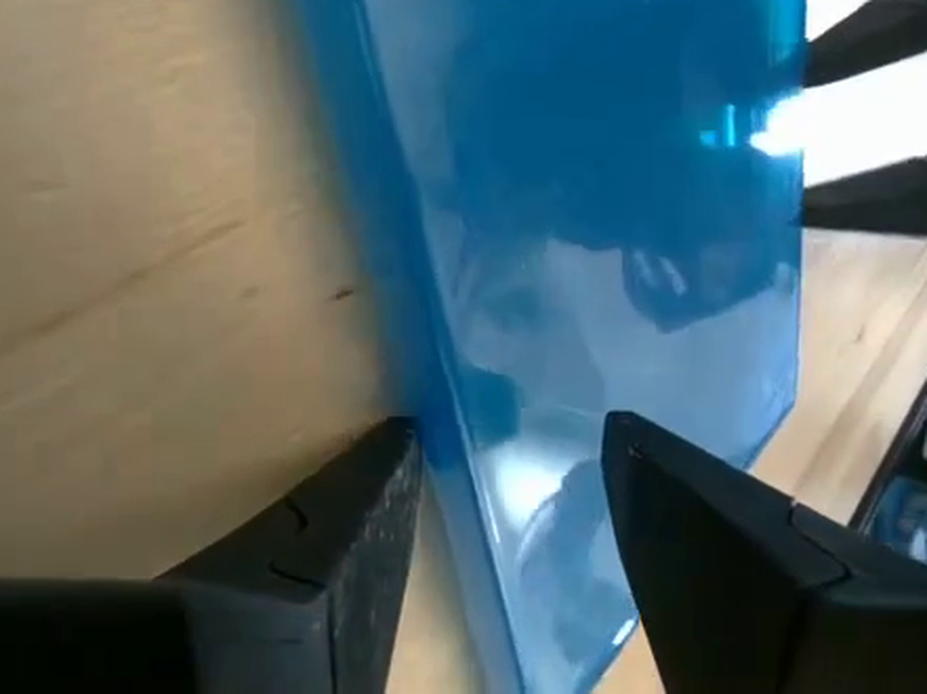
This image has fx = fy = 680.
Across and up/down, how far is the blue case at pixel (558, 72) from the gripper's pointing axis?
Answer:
It's 1.2 cm right and 5.6 cm up in the gripper's frame.
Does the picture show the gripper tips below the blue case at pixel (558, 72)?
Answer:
Yes.
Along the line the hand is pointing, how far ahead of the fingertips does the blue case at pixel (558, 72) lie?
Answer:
2.3 cm in the pointing direction.
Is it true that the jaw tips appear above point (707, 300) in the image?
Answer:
No.
